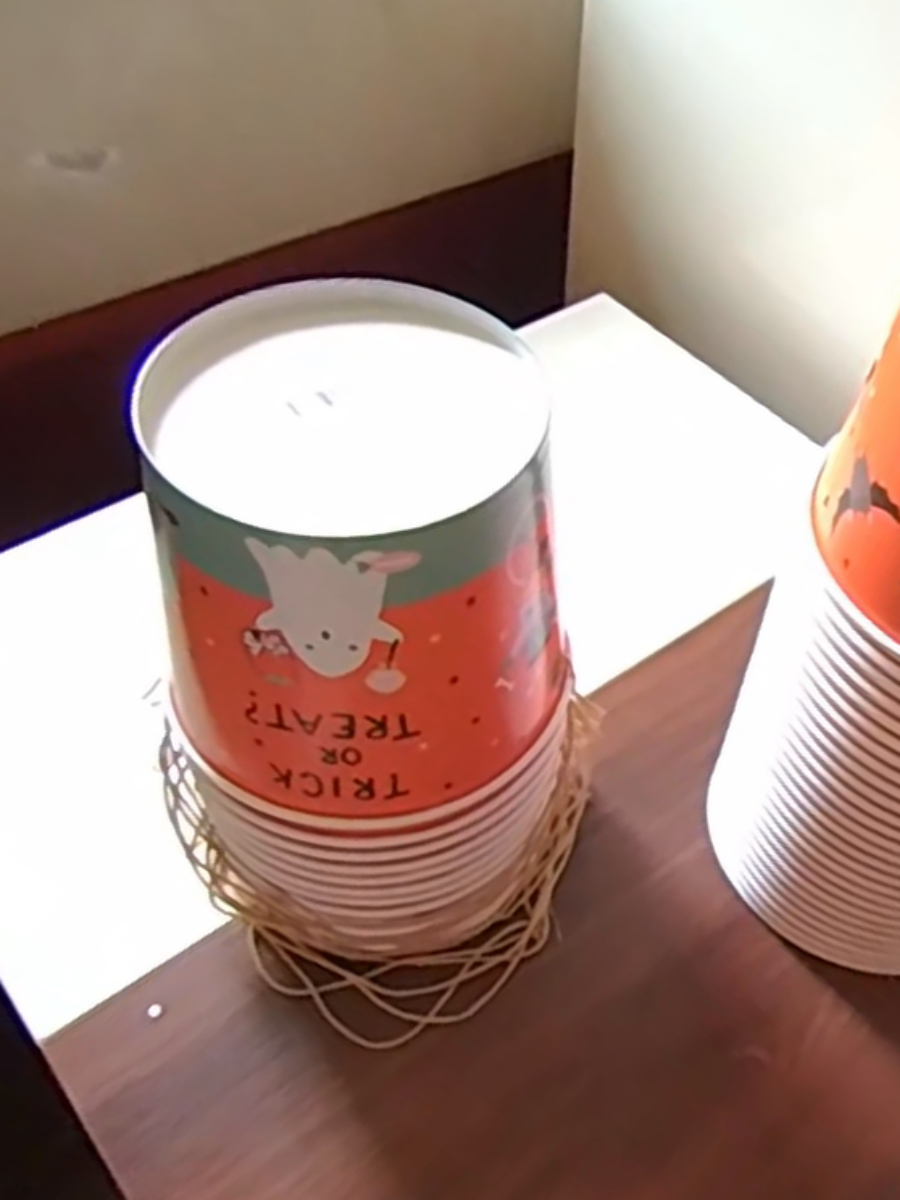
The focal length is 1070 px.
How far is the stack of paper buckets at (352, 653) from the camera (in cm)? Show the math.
Opposite edges: (326, 277), (391, 952)
True span ≈ 27.0 cm
Span in the image = sqrt((391 - 326)^2 + (952 - 277)^2) = 678 px
Distance from the camera = focal length * true span / span in the image = 1070 * 27.0 / 678 = 42.6 cm
